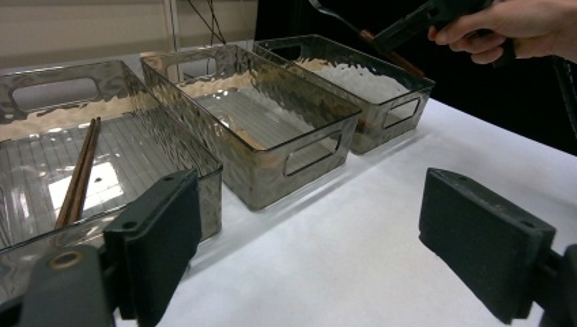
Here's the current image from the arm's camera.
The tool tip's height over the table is 14.9cm.
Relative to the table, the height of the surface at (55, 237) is 7.2cm.
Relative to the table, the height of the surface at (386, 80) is 5.4cm.
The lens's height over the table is 22.0cm.
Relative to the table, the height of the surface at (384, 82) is 4.9cm.
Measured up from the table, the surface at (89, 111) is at 1.8cm.
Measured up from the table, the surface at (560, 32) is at 17.6cm.
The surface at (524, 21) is 18.2cm above the table.
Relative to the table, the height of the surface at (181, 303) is 0.0cm.
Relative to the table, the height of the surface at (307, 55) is 4.4cm.
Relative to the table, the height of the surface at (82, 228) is 7.1cm.
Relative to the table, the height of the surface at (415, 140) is 0.0cm.
